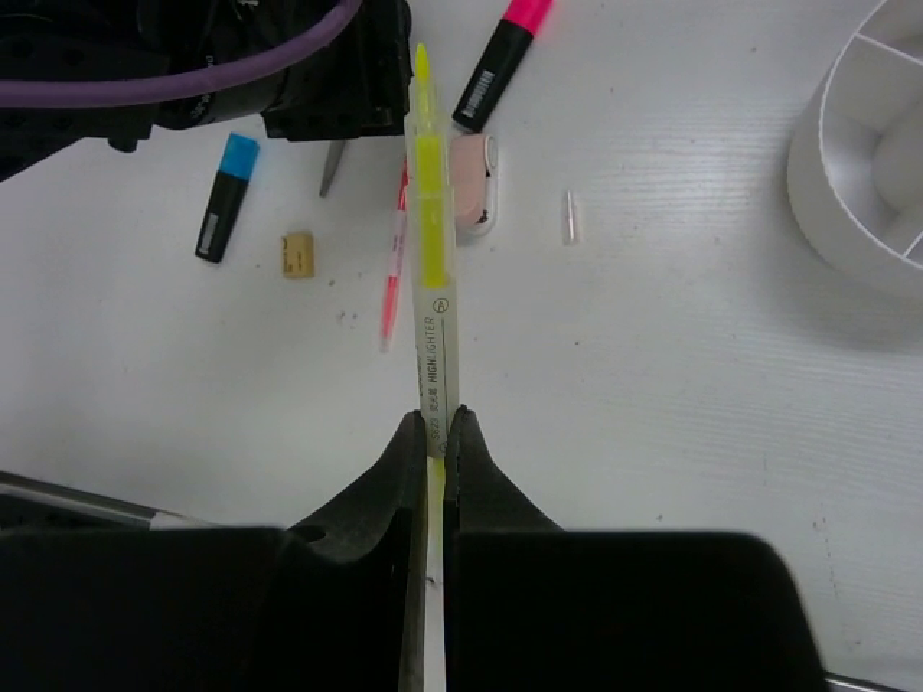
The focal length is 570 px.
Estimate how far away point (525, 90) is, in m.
0.40
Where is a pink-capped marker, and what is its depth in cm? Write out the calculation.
Position in the image: (521, 25)
Edge pixels: (485, 51), (515, 68)
Span in the image = √((515 − 485)² + (68 − 51)²) = 34 px
Physical span ≈ 2.4 cm
Depth = focal length × physical span / span in the image = 570 × 2.4 / 34 = 40.2 cm
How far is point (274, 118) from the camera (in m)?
0.34
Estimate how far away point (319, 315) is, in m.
0.44
